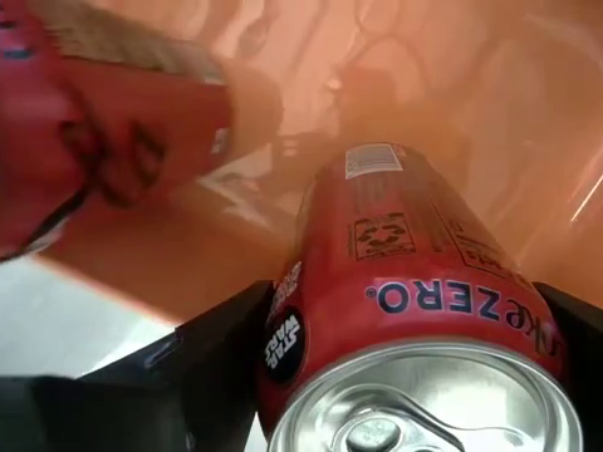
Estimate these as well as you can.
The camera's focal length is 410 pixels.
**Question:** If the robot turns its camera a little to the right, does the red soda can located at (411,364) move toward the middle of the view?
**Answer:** yes

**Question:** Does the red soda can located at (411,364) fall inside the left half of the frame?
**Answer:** no

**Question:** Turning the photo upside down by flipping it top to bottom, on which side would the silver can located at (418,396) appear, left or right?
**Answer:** right

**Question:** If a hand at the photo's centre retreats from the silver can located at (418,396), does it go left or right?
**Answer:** left

